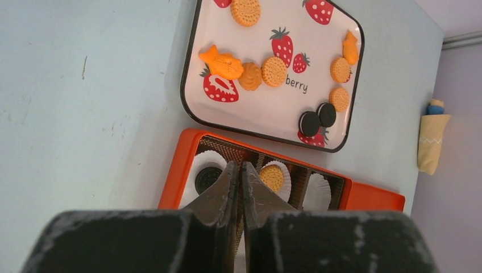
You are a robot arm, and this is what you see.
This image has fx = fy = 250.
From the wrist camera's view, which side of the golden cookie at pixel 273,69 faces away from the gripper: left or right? right
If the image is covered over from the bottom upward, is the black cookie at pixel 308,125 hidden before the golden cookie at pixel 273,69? yes
